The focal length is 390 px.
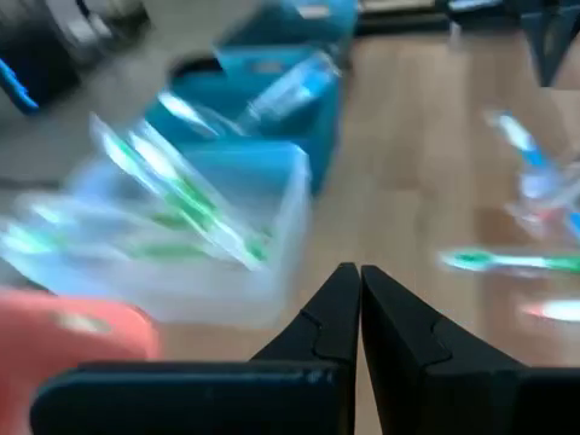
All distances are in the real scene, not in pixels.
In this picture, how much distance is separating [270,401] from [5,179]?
305.8 cm

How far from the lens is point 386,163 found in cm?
37.1

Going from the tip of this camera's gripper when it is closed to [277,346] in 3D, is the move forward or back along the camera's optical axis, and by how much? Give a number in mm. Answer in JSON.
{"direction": "back", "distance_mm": 45}

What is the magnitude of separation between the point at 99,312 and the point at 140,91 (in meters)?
3.346

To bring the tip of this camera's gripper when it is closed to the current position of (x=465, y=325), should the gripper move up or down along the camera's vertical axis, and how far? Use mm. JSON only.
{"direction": "down", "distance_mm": 47}

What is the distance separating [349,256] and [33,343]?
0.208m

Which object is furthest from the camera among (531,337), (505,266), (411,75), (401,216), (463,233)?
(411,75)

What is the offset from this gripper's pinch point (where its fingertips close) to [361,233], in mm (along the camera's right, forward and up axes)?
(39, 202, 7)

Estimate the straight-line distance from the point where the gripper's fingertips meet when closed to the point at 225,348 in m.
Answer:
0.176

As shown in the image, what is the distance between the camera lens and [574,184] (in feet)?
0.942

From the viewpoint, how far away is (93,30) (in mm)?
4332

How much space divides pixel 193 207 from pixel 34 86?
363.5cm

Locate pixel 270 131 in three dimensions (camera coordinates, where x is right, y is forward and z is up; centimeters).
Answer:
(-1.9, 39.1, 8.6)

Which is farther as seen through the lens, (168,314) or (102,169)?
(102,169)

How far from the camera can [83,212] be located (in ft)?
0.963

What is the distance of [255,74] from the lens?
453 millimetres

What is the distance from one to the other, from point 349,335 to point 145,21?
5.599m

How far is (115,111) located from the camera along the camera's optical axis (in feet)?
9.796

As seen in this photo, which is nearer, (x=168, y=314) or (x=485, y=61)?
(x=168, y=314)

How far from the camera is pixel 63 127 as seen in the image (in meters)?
2.954

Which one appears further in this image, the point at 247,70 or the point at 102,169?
the point at 247,70

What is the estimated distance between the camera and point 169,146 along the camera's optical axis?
0.323m

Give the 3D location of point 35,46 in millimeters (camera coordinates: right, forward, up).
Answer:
(-1960, 3177, 1324)

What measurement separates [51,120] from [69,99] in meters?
0.324

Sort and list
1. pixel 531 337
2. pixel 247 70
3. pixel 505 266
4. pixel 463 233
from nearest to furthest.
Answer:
pixel 531 337
pixel 505 266
pixel 463 233
pixel 247 70

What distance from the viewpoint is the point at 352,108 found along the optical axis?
46.0 centimetres

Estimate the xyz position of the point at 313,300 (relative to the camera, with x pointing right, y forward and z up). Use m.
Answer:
(0.005, 0.082, -0.017)
